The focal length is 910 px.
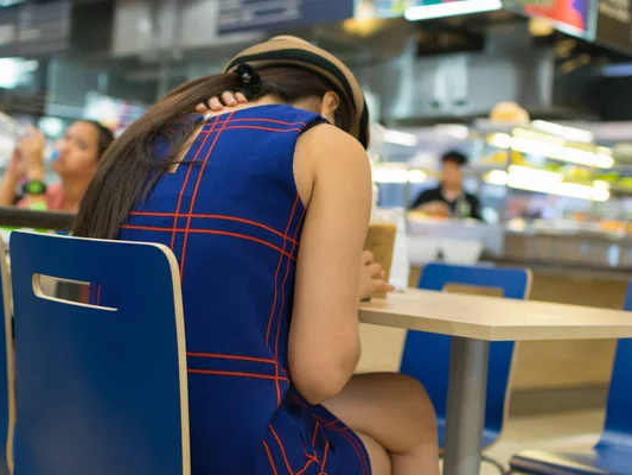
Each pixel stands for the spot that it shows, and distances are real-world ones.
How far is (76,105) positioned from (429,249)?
471cm

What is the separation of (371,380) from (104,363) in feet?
1.88

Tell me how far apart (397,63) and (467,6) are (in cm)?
295

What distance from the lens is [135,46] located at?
8.37 metres

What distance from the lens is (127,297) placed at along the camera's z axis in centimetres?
117

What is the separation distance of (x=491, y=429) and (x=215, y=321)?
4.65 ft

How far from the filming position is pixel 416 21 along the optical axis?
776 cm

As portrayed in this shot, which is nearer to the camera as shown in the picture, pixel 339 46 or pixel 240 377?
pixel 240 377

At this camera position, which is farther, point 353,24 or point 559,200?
point 559,200

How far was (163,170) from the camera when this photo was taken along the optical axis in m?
1.37

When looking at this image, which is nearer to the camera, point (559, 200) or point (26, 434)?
point (26, 434)

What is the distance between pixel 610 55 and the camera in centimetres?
863

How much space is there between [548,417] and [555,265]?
2.73 feet

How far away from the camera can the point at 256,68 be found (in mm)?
1623

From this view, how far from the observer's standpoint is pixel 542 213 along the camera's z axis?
878cm

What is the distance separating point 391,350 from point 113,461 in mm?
2803

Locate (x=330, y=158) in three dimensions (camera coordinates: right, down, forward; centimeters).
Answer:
(2, -12, 134)

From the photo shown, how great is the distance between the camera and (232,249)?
127 centimetres

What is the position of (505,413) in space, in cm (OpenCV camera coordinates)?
(52, 48, 248)

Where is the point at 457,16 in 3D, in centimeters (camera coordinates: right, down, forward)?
(117, -183, 755)

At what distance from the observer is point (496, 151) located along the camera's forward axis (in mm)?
7655

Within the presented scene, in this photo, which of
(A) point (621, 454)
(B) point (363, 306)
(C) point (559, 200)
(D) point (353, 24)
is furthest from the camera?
(C) point (559, 200)

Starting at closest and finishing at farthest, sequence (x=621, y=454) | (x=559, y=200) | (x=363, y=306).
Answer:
(x=363, y=306)
(x=621, y=454)
(x=559, y=200)
